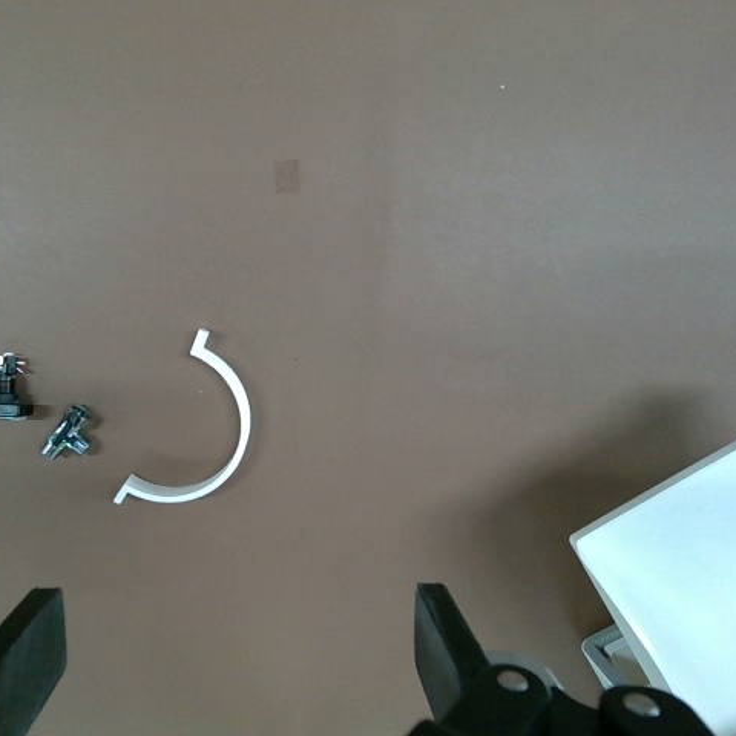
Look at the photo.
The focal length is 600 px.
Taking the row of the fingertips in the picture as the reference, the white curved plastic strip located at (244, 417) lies above it.
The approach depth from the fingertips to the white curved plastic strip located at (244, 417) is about 0.425 m.
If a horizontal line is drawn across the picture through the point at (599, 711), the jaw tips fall above it.
